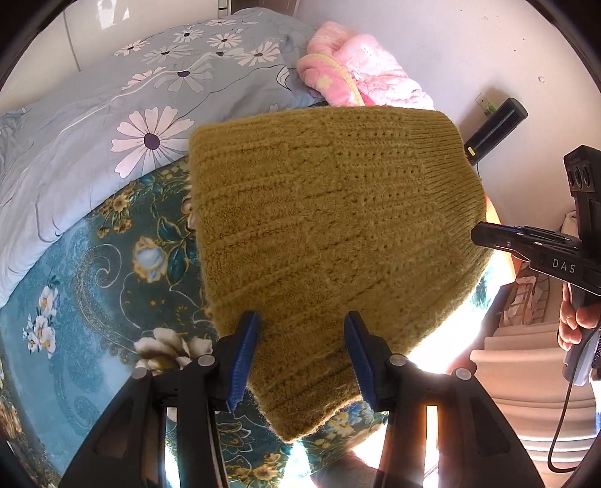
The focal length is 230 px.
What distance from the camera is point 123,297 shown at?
12.14 inches

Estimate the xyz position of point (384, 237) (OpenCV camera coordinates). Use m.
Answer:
(0.059, -0.015, 0.156)

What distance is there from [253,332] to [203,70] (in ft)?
2.063

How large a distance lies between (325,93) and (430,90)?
1.394 meters

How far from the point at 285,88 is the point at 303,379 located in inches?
21.13

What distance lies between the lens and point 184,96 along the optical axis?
372mm

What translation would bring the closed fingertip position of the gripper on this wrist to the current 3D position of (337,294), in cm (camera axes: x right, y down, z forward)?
(2.3, -1.3, 0.8)

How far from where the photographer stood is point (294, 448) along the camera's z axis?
0.287 meters

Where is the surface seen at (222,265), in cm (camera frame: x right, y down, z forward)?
(-4.3, 0.3, 12.4)

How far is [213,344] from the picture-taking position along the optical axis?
0.315 metres

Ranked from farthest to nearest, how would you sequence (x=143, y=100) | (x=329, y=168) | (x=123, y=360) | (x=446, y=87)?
(x=446, y=87) > (x=143, y=100) > (x=123, y=360) > (x=329, y=168)

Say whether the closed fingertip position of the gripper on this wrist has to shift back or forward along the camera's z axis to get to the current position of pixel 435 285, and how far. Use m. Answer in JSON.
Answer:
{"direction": "forward", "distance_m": 0.030}

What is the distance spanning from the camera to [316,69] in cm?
36.8

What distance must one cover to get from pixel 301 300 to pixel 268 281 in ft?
0.072

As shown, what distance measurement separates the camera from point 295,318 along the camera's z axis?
12.7 centimetres

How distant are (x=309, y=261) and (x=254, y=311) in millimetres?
46

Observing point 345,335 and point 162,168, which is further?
point 162,168

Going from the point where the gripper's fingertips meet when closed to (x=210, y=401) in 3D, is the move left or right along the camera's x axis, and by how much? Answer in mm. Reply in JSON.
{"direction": "left", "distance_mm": 30}

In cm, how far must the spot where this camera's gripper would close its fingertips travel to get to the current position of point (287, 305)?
1.2

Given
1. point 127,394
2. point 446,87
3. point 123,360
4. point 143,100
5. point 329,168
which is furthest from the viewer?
point 446,87

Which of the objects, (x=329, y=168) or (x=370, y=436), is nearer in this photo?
(x=329, y=168)

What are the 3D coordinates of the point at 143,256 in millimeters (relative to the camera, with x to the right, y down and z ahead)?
(-267, -6, 333)

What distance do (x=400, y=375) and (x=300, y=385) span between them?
0.204 feet

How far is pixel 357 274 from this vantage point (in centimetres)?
14.6

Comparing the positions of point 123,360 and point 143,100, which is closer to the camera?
point 123,360

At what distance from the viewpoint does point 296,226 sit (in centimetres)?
14.0

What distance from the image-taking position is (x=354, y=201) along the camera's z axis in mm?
154
